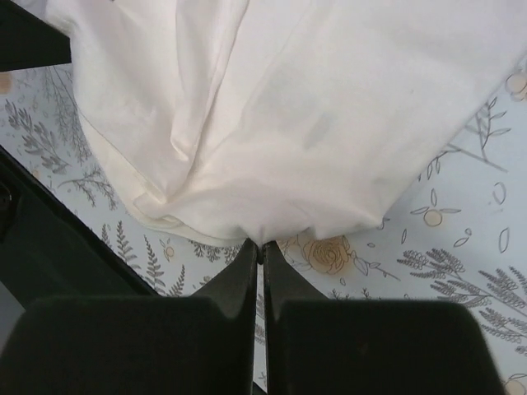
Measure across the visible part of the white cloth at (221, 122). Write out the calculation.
True size ≈ 22.0 cm
Edge pixels: (81, 122), (464, 122)
Apparent size = 464 - 81 = 383 px
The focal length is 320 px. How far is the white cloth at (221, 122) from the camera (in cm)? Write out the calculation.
Distance from the camera = focal length × true size / apparent size = 320 × 22.0 / 383 = 18.4 cm
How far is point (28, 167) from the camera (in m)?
0.319
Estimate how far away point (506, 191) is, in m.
0.163
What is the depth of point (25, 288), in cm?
34.1
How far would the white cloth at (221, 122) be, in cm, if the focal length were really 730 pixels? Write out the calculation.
Distance from the camera = focal length × true size / apparent size = 730 × 22.0 / 383 = 41.9 cm
